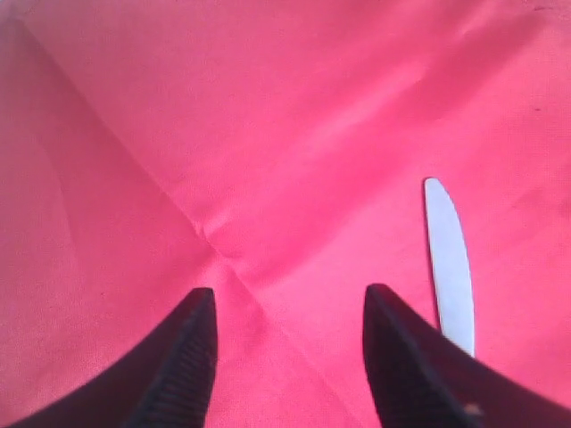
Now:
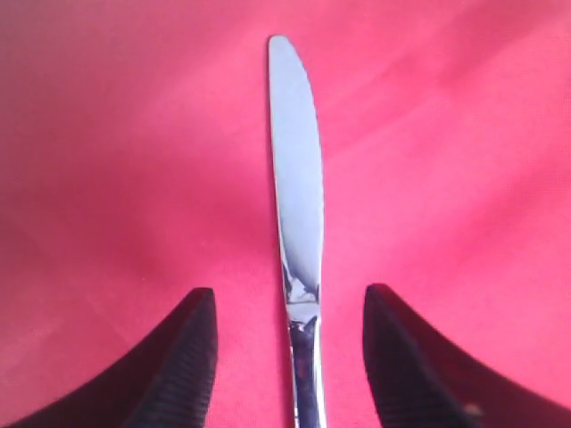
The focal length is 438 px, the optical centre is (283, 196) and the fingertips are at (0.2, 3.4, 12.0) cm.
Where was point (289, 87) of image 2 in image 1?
[442, 215]
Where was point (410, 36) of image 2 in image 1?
[533, 177]
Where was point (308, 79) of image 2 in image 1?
[455, 209]
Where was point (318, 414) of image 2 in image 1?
out of view
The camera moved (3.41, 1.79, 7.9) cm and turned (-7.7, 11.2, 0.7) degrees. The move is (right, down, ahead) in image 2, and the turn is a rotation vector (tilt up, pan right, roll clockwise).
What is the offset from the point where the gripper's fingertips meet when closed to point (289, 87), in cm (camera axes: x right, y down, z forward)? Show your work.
In image 1: (442, 215)
Lens distortion: small
Without the rotation = (442, 215) rotated by (7.7, -11.2, -0.7) degrees = (351, 155)
Disparity in y = 155 - 87 = 68 px
Pixels from centre = 155 - 196 = -41 px
Depth = (focal length * move down - pixels from centre * move ahead) / disparity = (438 * 1.79 - (-41) * 7.9) / 68 = (784.02 - (-323.9)) / 68 = 1107.92 / 68 = 16.3 cm
Right of the camera = (x - centre x) * depth / focal length = (289 - 283) * 16.3 / 438 = 0.2 cm
Down from the camera = (y - centre y) * depth / focal length = (87 - 196) * 16.3 / 438 = -4.1 cm
Offset = (right, down, depth) - fingertips = (0.2, -4.1, 16.3) - (0.2, 3.4, 12.0) = (0.0, -7.5, 4.3) cm
Between the fingers? no
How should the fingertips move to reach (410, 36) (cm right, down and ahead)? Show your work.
In image 1: (533, 177)
Lens distortion: small
Without the rotation = (533, 177) rotated by (7.7, -11.2, -0.7) degrees = (432, 119)
Disparity in y = 119 - 36 = 83 px
Pixels from centre = 119 - 196 = -77 px
Depth = (focal length * move down - pixels from centre * move ahead) / disparity = (438 * 1.79 - (-77) * 7.9) / 83 = (784.02 - (-608.3)) / 83 = 1392.32 / 83 = 16.8 cm
Right of the camera = (x - centre x) * depth / focal length = (410 - 283) * 16.8 / 438 = 4.9 cm
Down from the camera = (y - centre y) * depth / focal length = (36 - 196) * 16.8 / 438 = -6.1 cm
Offset = (right, down, depth) - fingertips = (4.9, -6.1, 16.8) - (0.2, 3.4, 12.0) = (4.7, -9.5, 4.8) cm
Between the fingers? no
